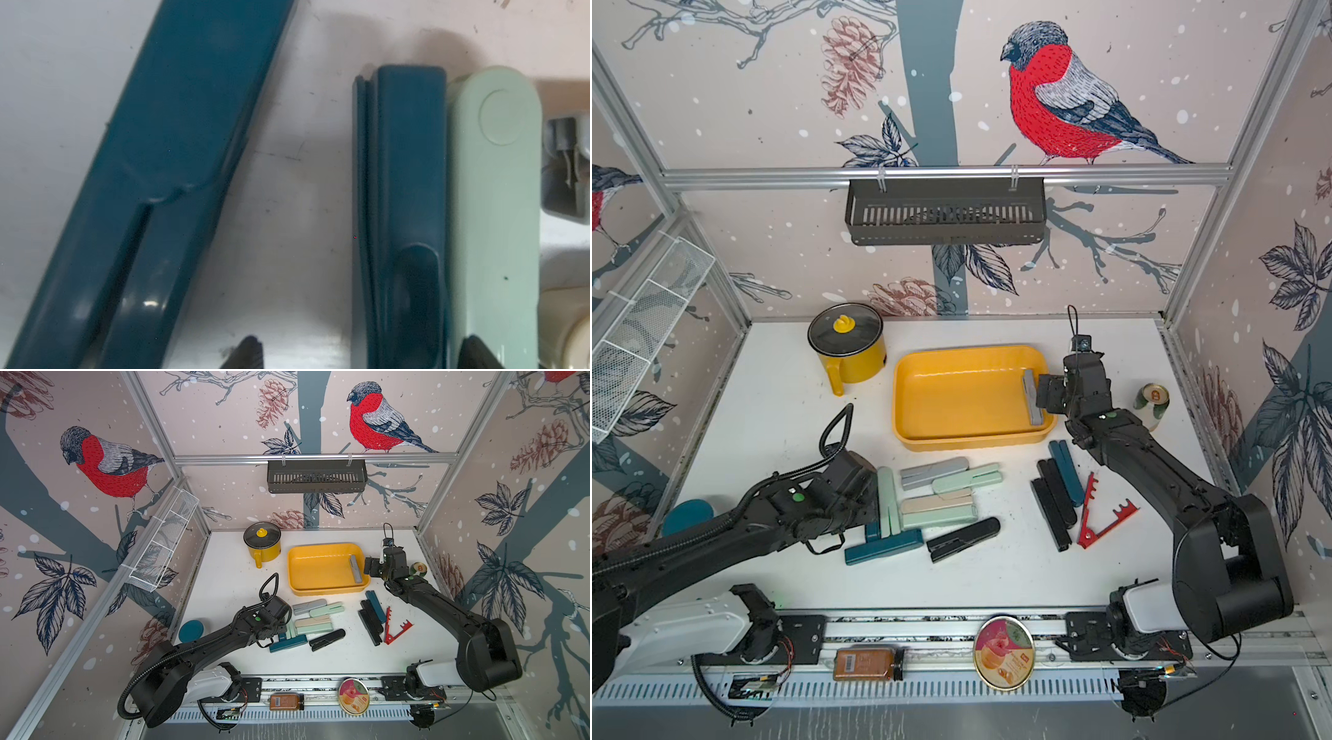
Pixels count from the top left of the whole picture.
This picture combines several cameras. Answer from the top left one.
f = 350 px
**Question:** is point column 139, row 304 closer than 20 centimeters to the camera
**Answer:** Yes

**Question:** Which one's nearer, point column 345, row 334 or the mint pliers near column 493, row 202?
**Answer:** The mint pliers near column 493, row 202

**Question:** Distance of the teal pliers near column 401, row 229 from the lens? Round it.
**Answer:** 9 centimeters

